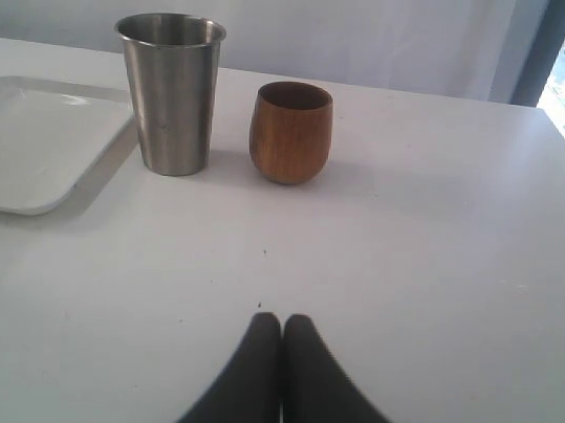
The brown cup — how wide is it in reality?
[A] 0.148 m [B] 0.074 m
[B] 0.074 m

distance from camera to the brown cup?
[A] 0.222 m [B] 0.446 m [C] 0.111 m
[B] 0.446 m

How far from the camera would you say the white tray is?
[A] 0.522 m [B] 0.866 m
[A] 0.522 m

